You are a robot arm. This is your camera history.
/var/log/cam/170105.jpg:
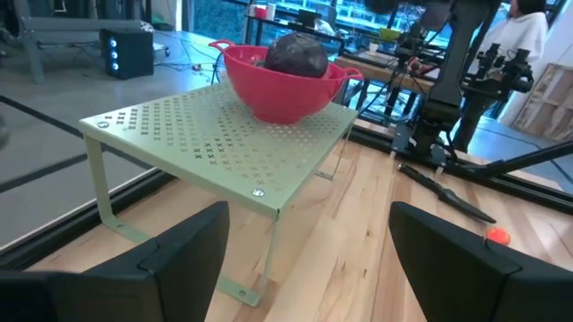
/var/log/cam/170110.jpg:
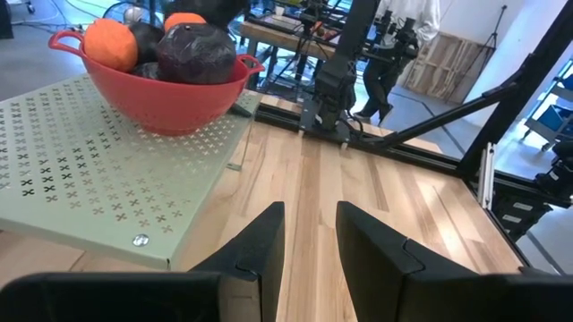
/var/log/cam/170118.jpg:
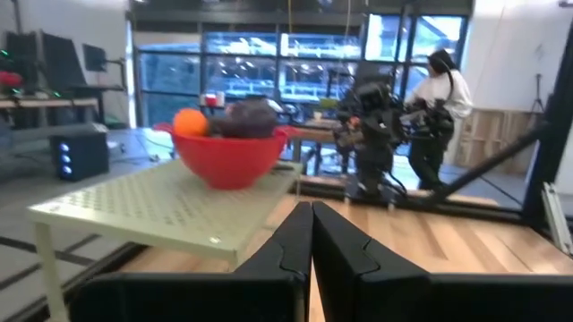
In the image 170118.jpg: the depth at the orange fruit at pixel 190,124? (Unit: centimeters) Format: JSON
{"estimate_cm": 35.3}
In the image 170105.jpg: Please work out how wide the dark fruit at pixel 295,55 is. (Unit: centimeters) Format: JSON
{"estimate_cm": 6.5}
